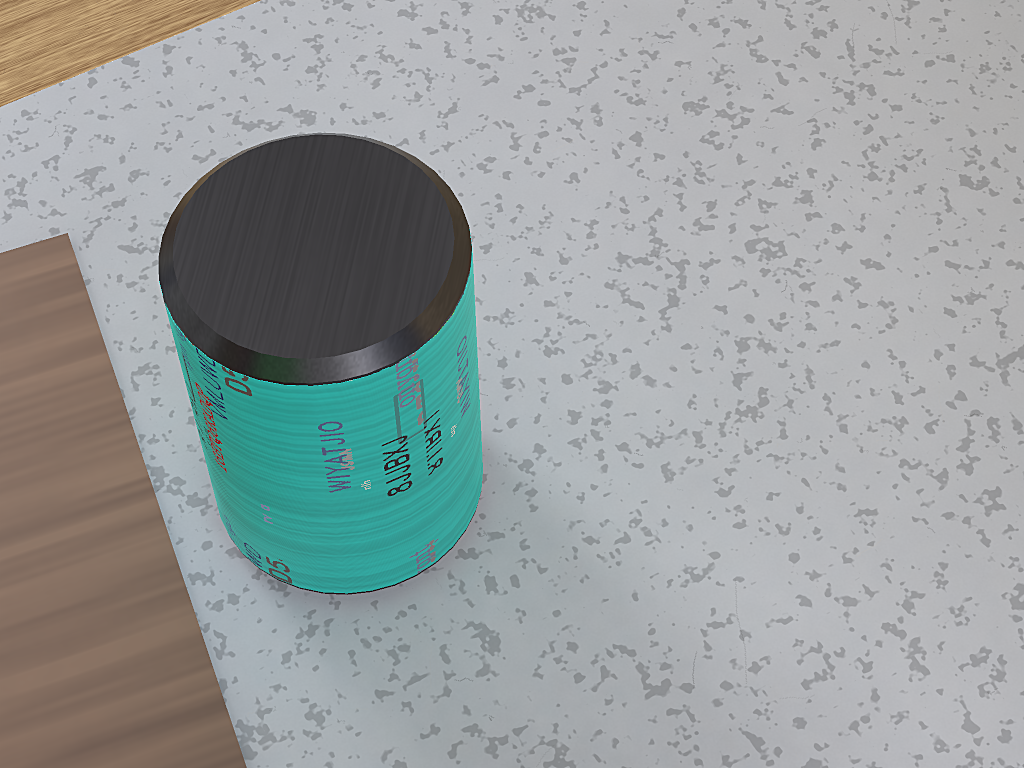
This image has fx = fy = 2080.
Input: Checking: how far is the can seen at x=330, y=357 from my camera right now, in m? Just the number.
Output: 0.468
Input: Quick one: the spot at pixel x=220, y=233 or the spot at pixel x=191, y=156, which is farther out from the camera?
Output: spot at pixel x=191, y=156
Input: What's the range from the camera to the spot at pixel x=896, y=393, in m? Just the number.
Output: 0.592
